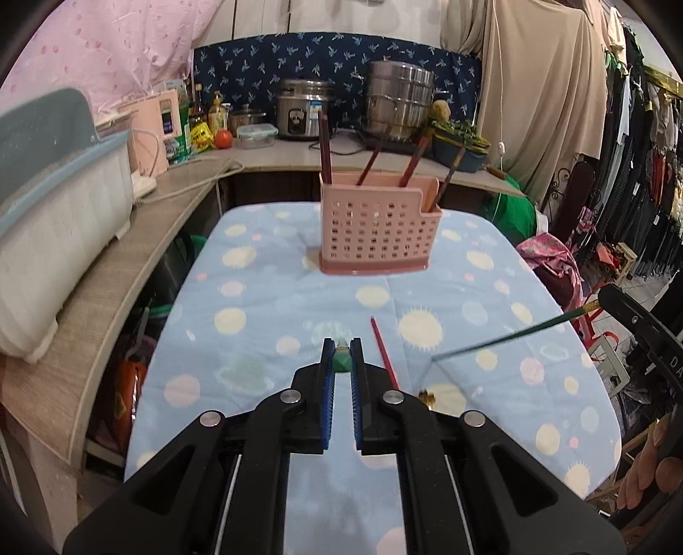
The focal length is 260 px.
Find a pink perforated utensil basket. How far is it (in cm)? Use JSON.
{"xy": [375, 228], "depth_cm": 36.7}
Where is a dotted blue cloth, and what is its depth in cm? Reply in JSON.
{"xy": [255, 313], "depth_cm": 34.2}
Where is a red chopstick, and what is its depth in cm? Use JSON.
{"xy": [378, 336], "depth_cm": 32.7}
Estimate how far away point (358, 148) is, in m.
0.912
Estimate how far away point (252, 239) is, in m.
0.476
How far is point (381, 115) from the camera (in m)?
0.838
